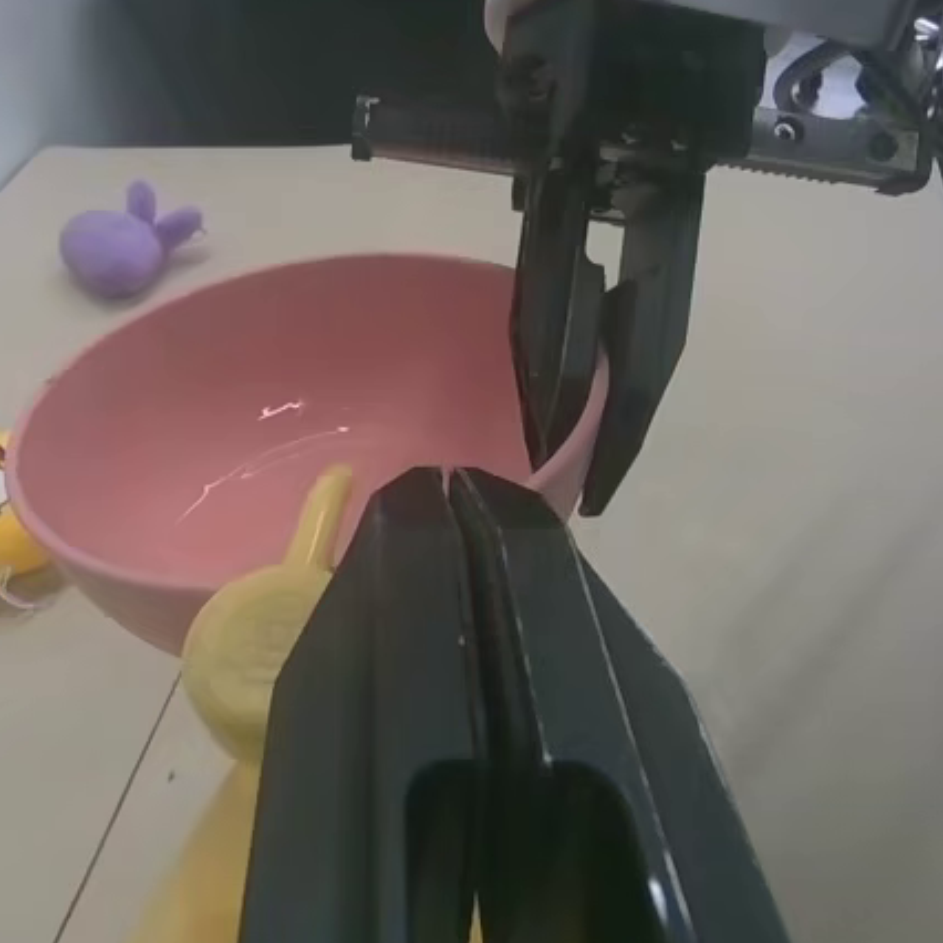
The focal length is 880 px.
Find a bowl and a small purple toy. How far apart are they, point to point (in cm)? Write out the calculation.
Bowl: pixel (169, 457), depth ≈ 22.6 cm
Small purple toy: pixel (114, 251), depth ≈ 56.6 cm
Gap across the image ≈ 17.6 cm
Depth gap = 56.6 − 22.6 = 34.0 cm
Straight-line distance = √(gap across the image² + depth gap²) = √(17.6² + 34.0²) = 38.3 cm
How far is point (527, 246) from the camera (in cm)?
16.9
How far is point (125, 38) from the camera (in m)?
0.832
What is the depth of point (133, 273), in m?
0.571
